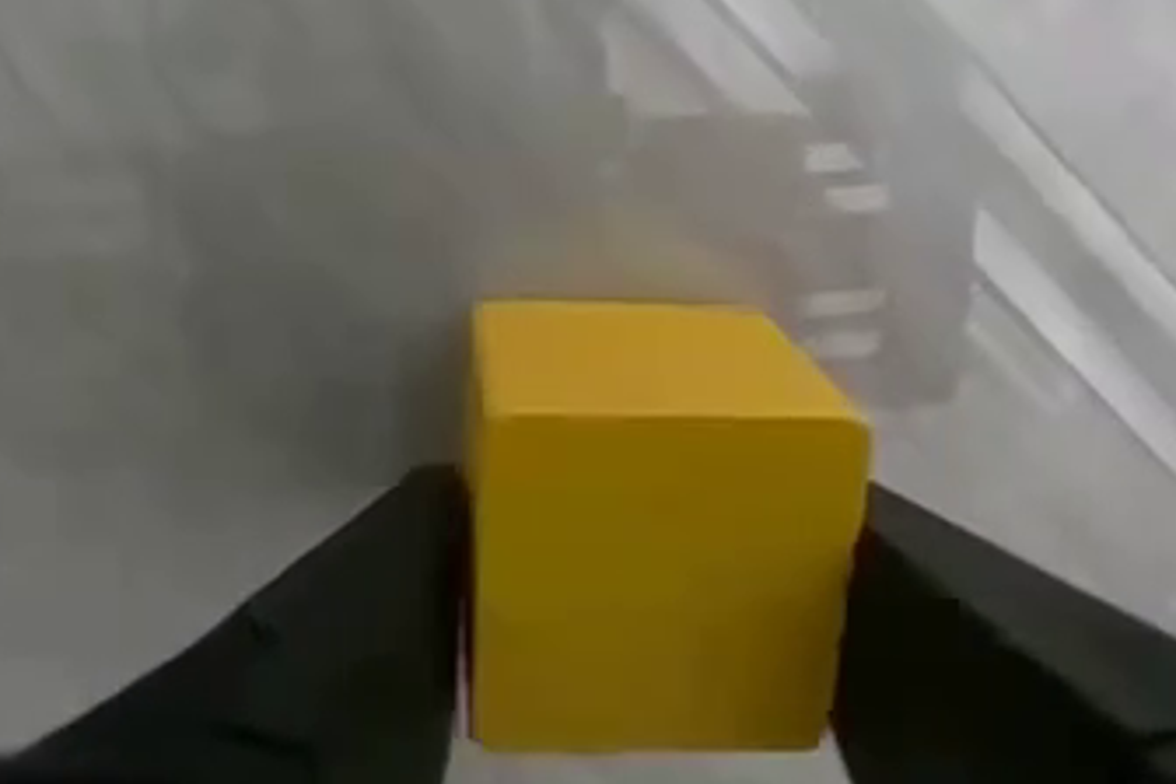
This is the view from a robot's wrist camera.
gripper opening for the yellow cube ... 3.0 cm
